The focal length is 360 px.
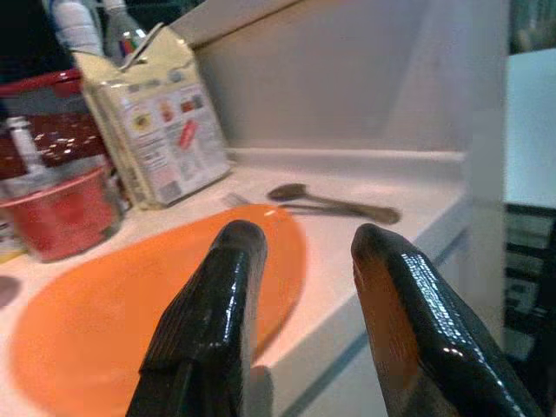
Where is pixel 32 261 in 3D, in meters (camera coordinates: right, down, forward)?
(-0.310, 0.065, 0.440)

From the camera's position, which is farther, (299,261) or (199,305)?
(299,261)

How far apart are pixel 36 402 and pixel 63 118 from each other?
41.4cm

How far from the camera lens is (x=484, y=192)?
360mm

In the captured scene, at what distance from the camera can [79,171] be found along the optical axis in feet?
1.608

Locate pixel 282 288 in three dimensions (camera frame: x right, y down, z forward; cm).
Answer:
(0.1, 5.5, 24.4)

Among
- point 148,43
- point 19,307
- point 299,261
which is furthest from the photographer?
point 148,43

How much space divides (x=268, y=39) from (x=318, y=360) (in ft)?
1.206

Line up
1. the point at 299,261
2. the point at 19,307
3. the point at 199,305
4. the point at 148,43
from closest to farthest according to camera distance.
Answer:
the point at 199,305
the point at 299,261
the point at 19,307
the point at 148,43

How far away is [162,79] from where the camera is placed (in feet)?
1.546

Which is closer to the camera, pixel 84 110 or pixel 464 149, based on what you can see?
pixel 464 149

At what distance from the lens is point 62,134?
18.91 inches

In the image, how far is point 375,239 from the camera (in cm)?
8.5

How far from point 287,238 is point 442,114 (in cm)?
17.7

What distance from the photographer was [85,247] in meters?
0.421

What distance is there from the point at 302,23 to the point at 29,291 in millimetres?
398

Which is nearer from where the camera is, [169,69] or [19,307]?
[19,307]

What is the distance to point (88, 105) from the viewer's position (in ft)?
1.669

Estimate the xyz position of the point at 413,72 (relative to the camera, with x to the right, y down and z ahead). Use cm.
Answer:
(11.9, -12.2, 31.5)

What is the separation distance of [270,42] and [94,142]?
0.919ft

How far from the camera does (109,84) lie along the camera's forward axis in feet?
1.434

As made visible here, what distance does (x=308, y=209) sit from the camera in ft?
1.215

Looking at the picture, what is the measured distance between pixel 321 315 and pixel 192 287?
16.1 centimetres
